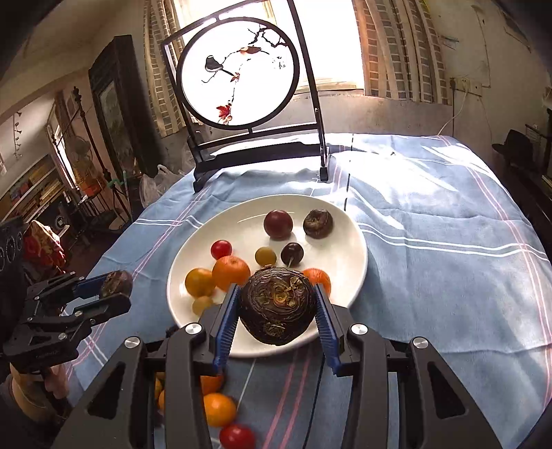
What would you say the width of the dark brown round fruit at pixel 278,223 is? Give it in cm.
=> I'd say 4.1 cm.
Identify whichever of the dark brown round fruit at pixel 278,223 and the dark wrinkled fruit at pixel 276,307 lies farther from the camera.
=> I think the dark brown round fruit.
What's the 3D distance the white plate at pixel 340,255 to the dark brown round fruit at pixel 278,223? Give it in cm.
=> Roughly 9.3 cm.
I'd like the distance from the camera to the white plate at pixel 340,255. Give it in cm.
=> I'd say 25.7 cm.
